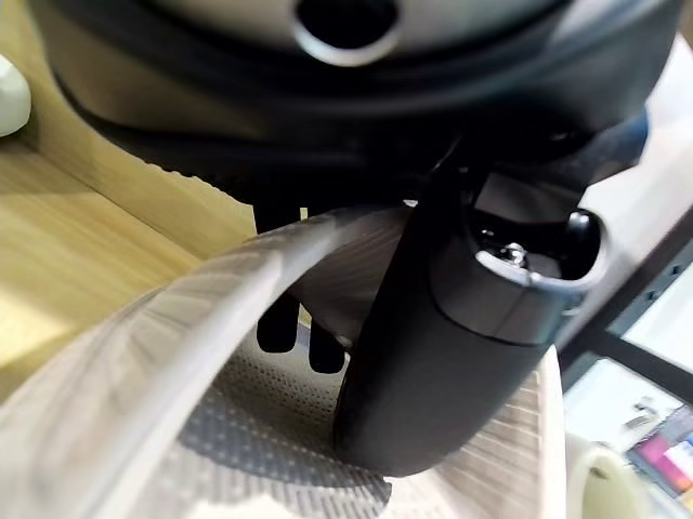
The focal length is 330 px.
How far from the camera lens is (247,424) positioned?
0.315ft

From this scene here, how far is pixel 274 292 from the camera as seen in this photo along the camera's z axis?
0.191ft

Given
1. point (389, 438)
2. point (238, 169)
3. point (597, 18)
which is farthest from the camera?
point (389, 438)

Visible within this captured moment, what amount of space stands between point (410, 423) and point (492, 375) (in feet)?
0.079

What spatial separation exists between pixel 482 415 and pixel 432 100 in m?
0.063

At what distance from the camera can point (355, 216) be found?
6.9 cm

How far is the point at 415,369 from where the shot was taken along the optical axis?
0.067 meters

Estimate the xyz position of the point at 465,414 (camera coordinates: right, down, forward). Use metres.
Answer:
(0.022, 0.031, 0.071)

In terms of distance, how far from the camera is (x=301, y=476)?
86 millimetres

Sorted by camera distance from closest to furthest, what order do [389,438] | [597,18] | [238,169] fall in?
[597,18]
[238,169]
[389,438]

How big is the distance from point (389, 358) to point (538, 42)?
0.057m

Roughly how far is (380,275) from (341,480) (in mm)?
57

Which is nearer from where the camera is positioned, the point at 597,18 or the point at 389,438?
the point at 597,18

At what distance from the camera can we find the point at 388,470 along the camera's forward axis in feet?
0.289

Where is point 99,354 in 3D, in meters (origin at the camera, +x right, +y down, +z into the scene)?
(-0.043, 0.013, 0.053)

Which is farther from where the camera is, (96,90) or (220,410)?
(220,410)

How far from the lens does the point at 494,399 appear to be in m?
0.068

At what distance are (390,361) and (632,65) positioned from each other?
6.1 centimetres

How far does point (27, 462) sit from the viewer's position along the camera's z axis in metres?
0.044

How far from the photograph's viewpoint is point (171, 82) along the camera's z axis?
4.6 centimetres

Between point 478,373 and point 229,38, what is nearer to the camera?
point 229,38

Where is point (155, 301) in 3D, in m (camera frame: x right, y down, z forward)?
(-0.040, 0.006, 0.063)

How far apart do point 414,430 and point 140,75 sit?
8.5 cm
